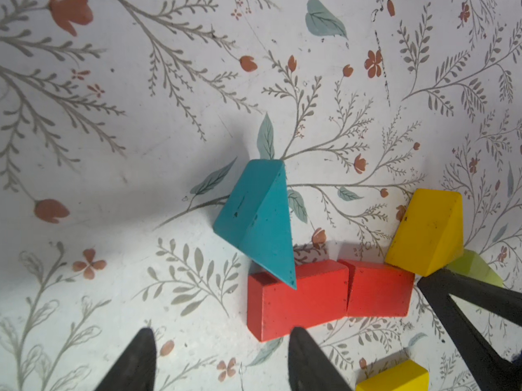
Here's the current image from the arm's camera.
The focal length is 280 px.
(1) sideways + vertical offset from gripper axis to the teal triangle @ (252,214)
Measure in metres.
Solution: Right 0.011 m; up 0.024 m.
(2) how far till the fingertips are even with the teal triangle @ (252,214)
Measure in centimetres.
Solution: ~3.8 cm.
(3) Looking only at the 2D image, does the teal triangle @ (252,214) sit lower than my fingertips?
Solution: No.
